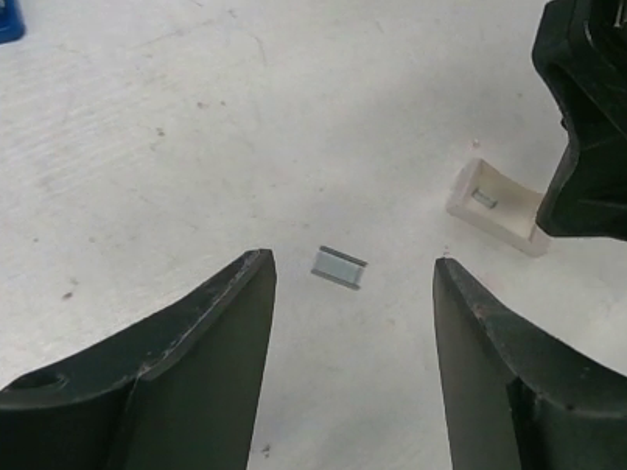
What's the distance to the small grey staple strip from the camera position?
Approx. 293 millimetres
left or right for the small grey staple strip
Left
